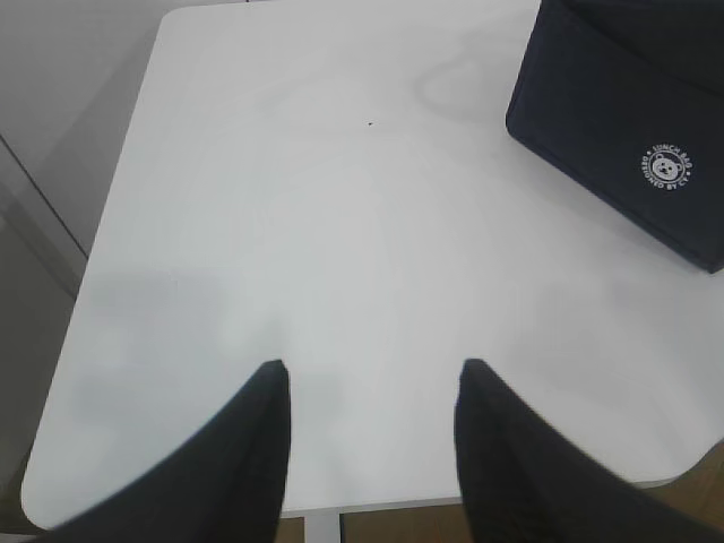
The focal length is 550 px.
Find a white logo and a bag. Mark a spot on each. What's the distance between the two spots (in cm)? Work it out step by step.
White logo: at (664, 164), depth ≈ 35.5 cm
Bag: at (617, 102), depth ≈ 36.1 cm
Gap in the image plane ≈ 4.9 cm
Depth gap = 36.1 - 35.5 = 0.6 cm
Total distance = √(gap in the image plane² + depth gap²) = √(4.9² + 0.6²) = 4.9 cm
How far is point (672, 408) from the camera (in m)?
0.31
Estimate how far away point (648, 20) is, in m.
0.31
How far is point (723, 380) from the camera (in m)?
0.32
